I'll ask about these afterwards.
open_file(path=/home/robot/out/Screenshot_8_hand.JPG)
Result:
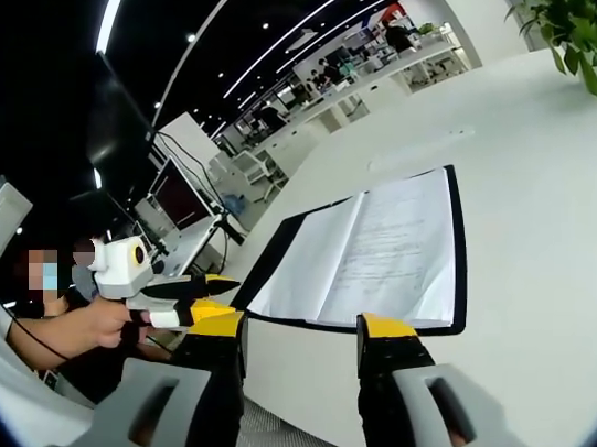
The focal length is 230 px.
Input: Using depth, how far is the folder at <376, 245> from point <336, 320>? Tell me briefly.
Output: About 13.4 cm, straight-line.
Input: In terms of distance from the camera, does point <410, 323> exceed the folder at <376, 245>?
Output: no
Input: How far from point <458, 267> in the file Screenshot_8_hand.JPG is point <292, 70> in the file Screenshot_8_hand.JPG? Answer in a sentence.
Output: My estimate is 637.6 cm.
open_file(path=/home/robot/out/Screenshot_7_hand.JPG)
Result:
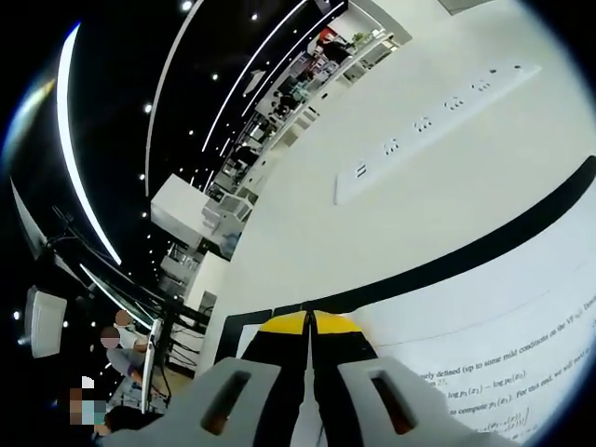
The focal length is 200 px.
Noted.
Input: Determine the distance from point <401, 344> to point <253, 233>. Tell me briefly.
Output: Around 45.4 cm, point to point.
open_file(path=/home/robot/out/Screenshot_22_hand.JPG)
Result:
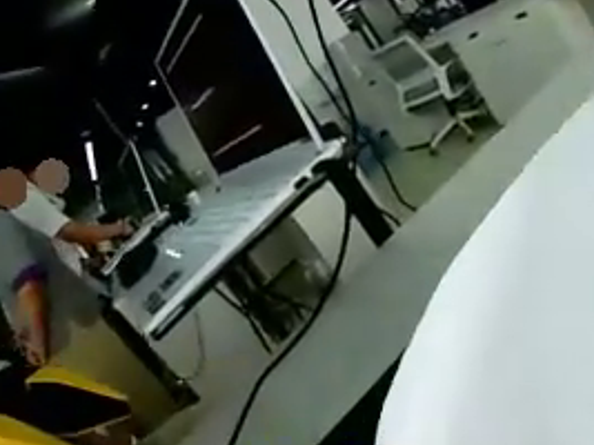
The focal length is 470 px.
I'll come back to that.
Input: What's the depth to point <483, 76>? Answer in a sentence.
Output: It's roughly 259.9 cm from the lens.
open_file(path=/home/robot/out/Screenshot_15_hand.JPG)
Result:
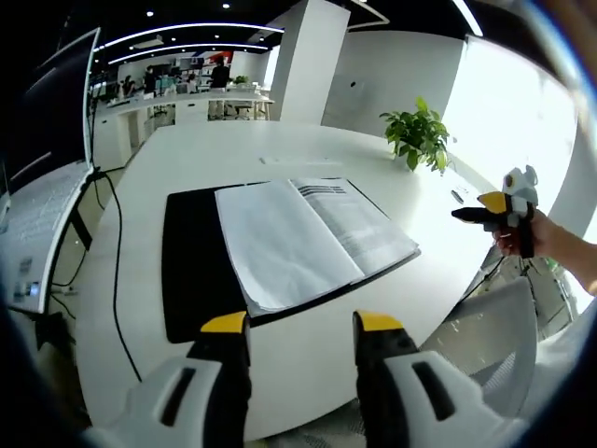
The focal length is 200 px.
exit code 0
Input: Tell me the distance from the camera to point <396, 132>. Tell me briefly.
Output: Somewhere near 80.2 cm.
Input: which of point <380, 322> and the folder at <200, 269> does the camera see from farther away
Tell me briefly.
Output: Probably the folder at <200, 269>.
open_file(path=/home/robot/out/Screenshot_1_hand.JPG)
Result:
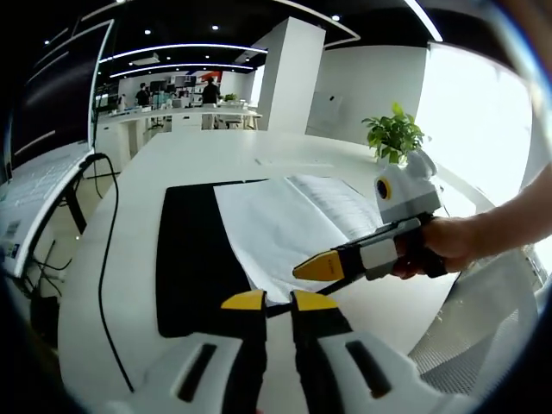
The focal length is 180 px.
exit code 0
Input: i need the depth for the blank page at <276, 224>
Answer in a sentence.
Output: It's 30.6 cm away.
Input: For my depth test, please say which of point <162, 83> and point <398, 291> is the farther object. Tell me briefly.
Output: Looks like point <162, 83>.
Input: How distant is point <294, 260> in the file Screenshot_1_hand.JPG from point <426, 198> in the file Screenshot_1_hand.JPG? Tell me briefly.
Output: ~18.4 cm
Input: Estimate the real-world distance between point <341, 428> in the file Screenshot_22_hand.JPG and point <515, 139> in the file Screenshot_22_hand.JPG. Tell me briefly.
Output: Estimated: 45.1 cm.
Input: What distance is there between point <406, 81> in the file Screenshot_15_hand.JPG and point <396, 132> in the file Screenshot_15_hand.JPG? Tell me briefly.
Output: Approximately 224.2 cm.
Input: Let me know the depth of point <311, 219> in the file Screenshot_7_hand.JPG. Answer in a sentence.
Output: It's roughly 24.6 cm from the lens.
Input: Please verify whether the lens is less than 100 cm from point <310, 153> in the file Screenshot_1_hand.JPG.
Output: yes
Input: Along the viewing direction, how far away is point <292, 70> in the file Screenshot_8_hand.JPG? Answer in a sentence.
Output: That's 512.4 cm.
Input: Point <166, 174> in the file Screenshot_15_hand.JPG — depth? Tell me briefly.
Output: About 42.9 cm.
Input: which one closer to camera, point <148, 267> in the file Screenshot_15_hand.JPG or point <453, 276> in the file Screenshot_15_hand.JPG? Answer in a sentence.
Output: Point <148, 267> in the file Screenshot_15_hand.JPG is closest.
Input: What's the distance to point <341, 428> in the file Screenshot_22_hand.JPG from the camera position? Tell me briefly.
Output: Maybe 30.3 cm.
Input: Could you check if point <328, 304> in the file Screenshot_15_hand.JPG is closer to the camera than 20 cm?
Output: no
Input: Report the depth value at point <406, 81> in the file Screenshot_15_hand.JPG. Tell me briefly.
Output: Looks like 196.6 cm.
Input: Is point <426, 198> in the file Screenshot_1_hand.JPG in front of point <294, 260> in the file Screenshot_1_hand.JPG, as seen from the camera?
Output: yes
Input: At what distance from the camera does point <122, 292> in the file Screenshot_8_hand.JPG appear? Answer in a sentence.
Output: It's about 20.4 cm away.
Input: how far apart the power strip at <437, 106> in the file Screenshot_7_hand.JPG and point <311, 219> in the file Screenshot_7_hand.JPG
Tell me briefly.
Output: About 20.2 cm.
